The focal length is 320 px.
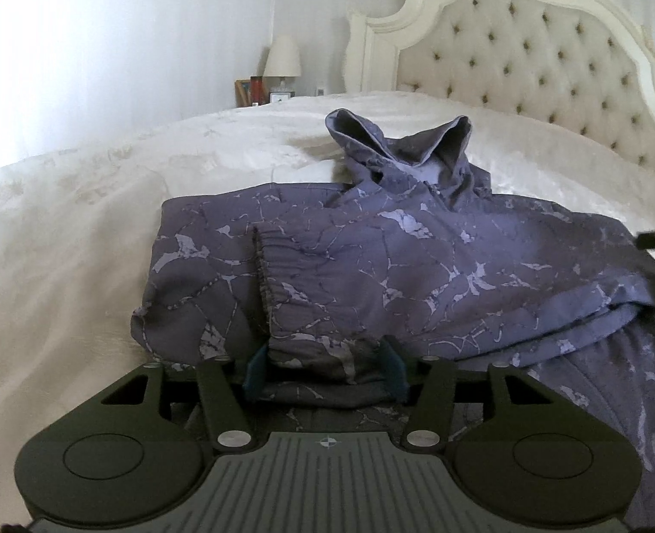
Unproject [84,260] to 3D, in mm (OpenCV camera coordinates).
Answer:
(-194, -6, 204)

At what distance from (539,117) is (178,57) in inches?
59.99

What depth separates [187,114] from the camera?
1.27 metres

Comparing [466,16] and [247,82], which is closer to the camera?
[466,16]

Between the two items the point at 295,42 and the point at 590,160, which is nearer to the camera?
the point at 590,160

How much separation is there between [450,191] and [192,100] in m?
1.36

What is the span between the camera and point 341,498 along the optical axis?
0.154ft

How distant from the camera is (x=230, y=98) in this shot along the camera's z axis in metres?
1.42

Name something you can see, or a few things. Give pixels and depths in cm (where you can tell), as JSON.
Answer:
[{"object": "purple marbled hoodie", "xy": [374, 258]}, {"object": "tufted headboard", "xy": [525, 66], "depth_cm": 91.6}, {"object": "white bedspread", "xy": [95, 242], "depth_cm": 22.8}]

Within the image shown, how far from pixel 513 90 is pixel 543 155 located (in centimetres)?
57.4

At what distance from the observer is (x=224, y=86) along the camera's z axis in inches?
53.44

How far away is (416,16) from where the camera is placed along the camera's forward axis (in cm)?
105.0

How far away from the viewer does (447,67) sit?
1.10m

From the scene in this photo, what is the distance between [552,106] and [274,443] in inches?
55.85

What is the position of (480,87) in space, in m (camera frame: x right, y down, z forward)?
(0.625, -0.732, 1.065)

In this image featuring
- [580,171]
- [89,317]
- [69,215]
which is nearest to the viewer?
[89,317]

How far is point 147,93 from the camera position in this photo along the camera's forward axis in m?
1.04

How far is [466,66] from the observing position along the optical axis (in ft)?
3.46
